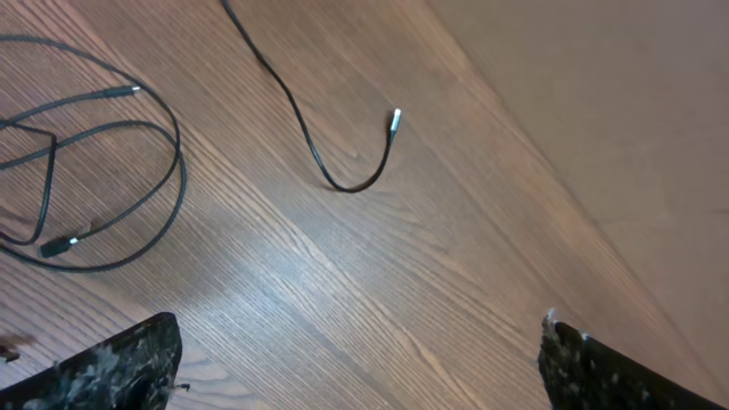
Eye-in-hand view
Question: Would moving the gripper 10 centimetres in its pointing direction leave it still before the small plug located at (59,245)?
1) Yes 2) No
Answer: 1

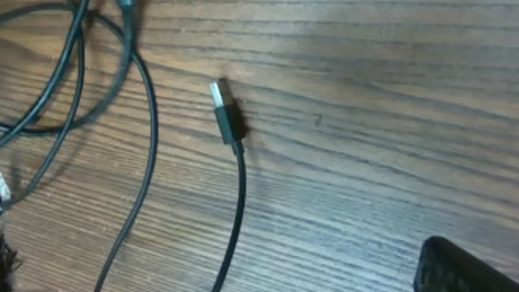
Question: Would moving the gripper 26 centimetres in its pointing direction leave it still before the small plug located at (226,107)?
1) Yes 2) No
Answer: 2

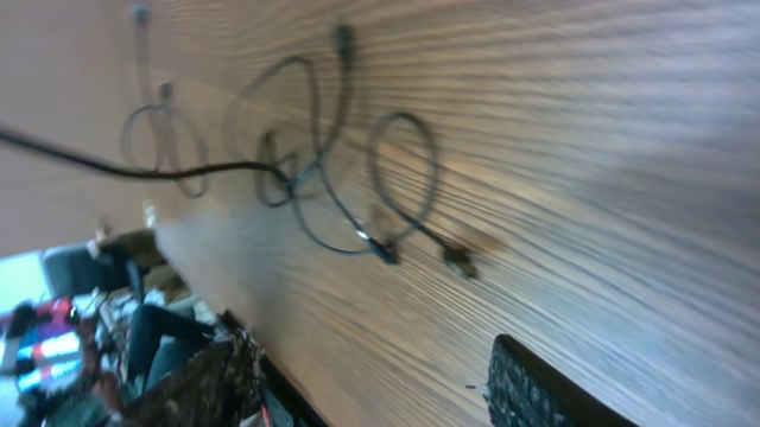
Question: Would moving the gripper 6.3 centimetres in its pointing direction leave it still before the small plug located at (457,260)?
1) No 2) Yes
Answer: 2

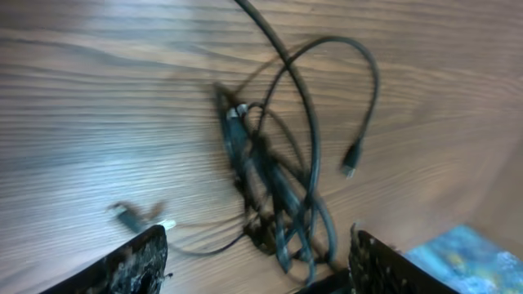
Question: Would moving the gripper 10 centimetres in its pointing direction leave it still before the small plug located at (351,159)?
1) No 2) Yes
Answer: 2

